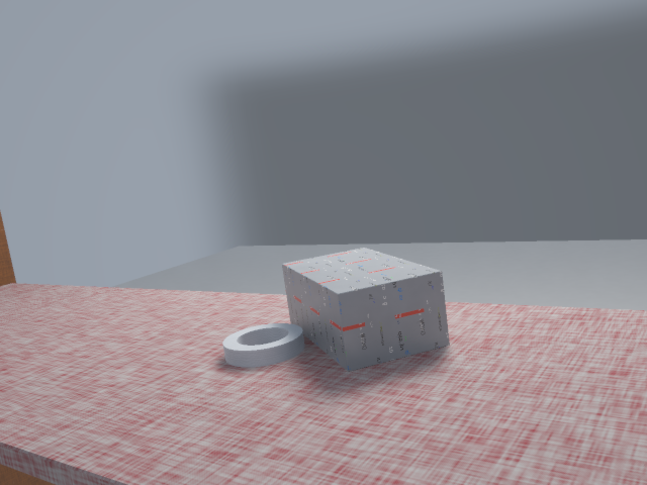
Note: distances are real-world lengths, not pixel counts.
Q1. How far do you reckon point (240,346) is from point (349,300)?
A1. 19.0 centimeters

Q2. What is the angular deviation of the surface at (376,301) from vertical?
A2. 0 deg

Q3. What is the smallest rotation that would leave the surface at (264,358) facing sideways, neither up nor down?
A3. 0 deg

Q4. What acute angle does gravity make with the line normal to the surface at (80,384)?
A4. 0 deg

